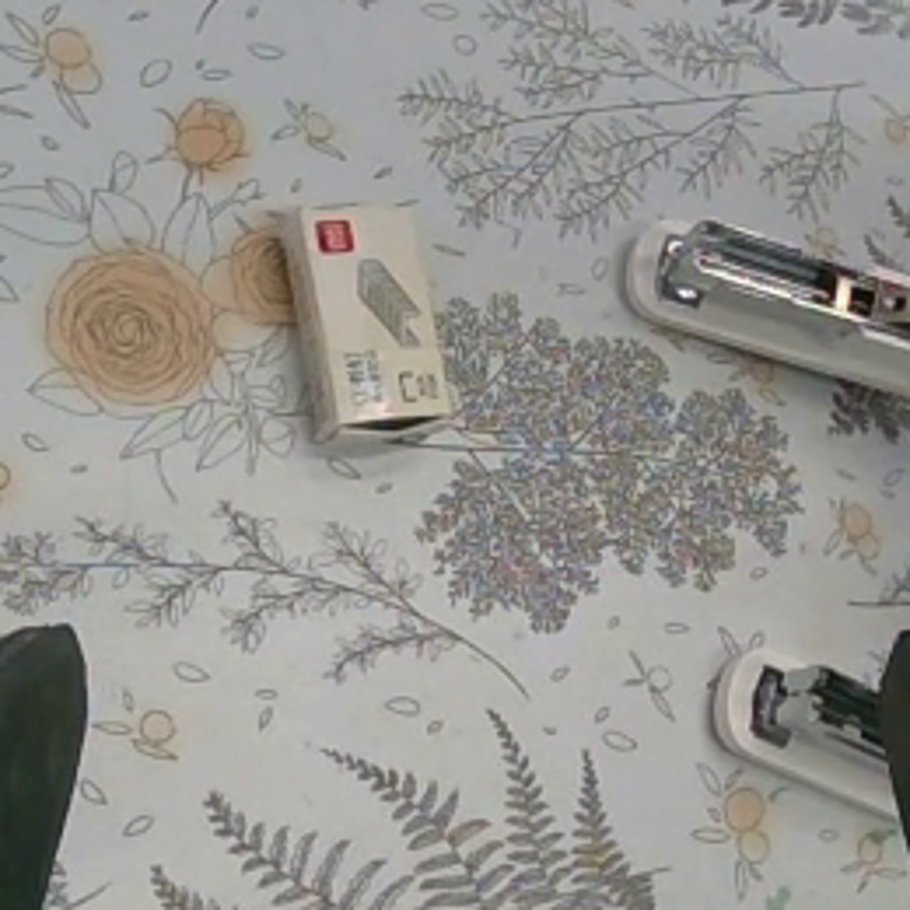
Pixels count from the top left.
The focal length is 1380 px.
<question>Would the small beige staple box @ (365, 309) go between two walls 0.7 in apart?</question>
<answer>No</answer>
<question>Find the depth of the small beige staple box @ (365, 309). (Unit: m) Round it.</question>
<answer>0.33</answer>
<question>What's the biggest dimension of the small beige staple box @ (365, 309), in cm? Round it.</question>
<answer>6</answer>
